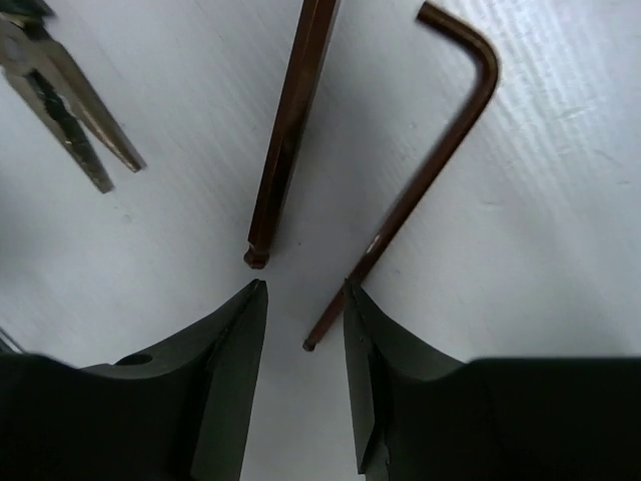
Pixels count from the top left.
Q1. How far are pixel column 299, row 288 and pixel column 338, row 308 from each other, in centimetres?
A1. 1.9

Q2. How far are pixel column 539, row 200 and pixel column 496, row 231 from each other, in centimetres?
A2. 1.8

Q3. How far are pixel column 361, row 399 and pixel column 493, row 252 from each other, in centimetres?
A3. 8.8

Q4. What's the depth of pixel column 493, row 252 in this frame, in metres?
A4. 0.150

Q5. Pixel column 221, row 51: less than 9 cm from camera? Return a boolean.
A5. false

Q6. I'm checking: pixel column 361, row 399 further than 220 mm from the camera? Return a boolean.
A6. false

